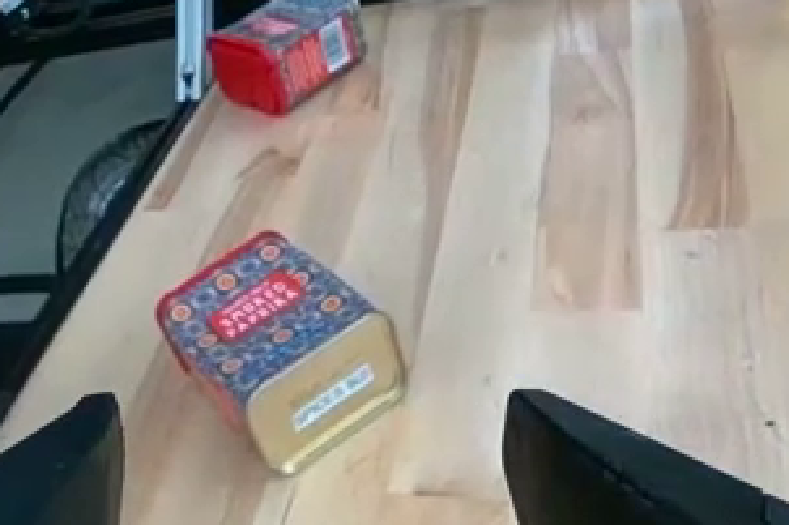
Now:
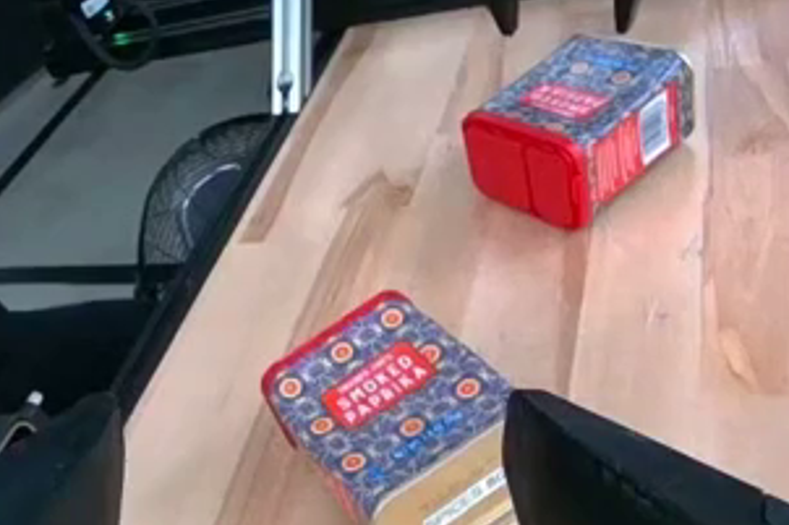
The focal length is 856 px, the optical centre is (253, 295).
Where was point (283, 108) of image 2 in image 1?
[186, 95]
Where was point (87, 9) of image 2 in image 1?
[4, 6]
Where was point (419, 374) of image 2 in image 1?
[291, 296]
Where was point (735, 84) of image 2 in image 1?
[575, 68]
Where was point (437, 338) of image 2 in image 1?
[307, 266]
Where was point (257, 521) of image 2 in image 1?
[154, 436]
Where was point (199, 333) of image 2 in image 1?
[106, 287]
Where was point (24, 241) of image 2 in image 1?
out of view
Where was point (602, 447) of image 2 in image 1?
on the gripper
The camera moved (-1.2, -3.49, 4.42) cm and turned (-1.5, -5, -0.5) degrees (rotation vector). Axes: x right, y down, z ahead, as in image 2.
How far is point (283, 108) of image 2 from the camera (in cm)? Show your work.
In image 1: (186, 95)
Lens distortion: small
Without the rotation = (186, 95) rotated by (1.5, 5, 0.5) degrees = (262, 72)
Parallax in y = 72 - 108 = -36 px
Pixels from centre = 72 - 295 = -223 px
Depth = (focal length * move down - pixels from centre * move ahead) / parallax = (856 * (-3.49) - (-223) * 4.42) / (-36) = (-2987.44 - (-985.66)) / (-36) = -2001.78 / (-36) = 55.6 cm
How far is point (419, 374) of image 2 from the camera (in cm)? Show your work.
In image 1: (291, 296)
Lens distortion: small
Without the rotation = (291, 296) rotated by (1.5, 5, 0.5) degrees = (366, 274)
Parallax in y = 274 - 374 = -100 px
Pixels from centre = 274 - 295 = -21 px
Depth = (focal length * move down - pixels from centre * move ahead) / parallax = (856 * (-3.49) - (-21) * 4.42) / (-100) = (-2987.44 - (-92.82)) / (-100) = -2894.62 / (-100) = 28.9 cm
